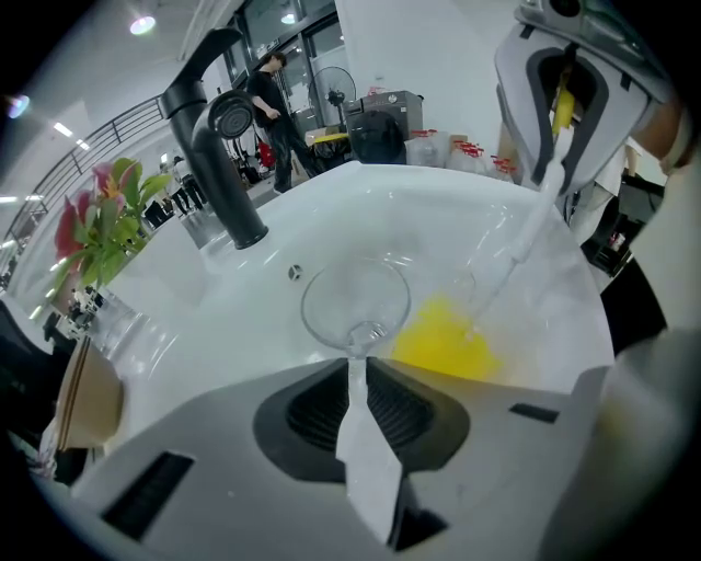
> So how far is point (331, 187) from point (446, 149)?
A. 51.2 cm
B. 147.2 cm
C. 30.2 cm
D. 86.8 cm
B
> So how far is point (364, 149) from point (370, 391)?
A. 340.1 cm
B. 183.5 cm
B
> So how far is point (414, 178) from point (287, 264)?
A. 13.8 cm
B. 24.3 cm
B
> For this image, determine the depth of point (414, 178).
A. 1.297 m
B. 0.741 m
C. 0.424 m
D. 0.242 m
D
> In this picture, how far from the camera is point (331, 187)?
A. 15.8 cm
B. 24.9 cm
B
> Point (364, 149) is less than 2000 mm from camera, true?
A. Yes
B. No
A
